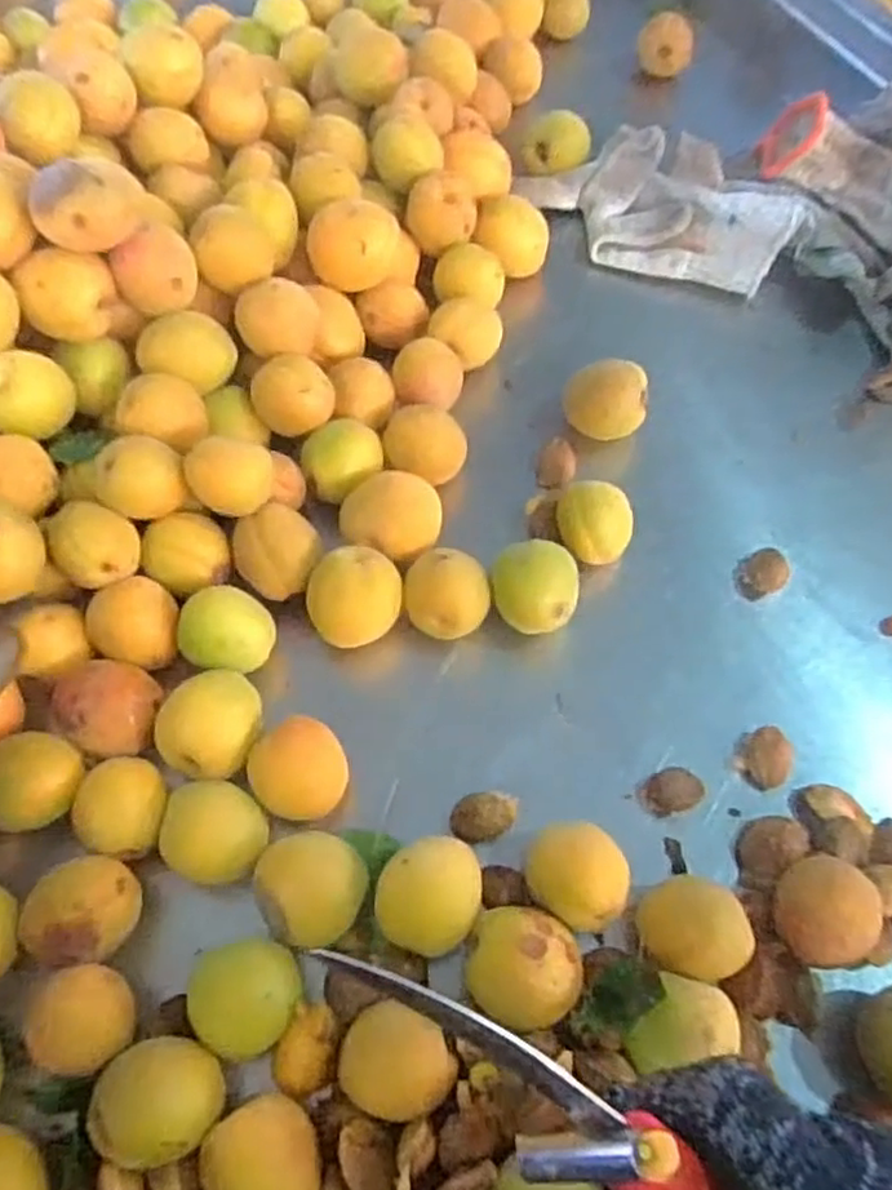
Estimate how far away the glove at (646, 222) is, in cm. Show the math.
Opposite edges: (517, 179), (790, 246)
Real span ≈ 17.0 cm
Span in pixels = sqrt((790 - 517)^2 + (246 - 179)^2) = 281 px
Focal length ≈ 820 px
Depth = focal length * real span / span in pixels = 820 * 17.0 / 281 = 49.6 cm
